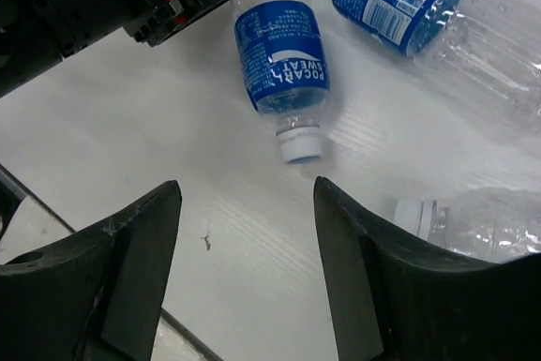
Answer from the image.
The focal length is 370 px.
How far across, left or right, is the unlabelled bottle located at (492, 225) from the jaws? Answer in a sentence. The sideways correction needed to align the end effector with the unlabelled bottle located at (492, 225) is 0.148 m right.
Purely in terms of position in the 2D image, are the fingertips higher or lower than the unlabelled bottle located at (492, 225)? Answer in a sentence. The fingertips are higher in the 2D image.
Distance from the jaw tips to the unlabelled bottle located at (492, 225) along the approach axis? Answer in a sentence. The unlabelled bottle located at (492, 225) lies ahead of the gripper tips, along the gripper axis, by 0.022 m.
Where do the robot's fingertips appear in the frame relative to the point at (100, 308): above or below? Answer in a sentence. The robot's fingertips appear above the point at (100, 308) in the frame.
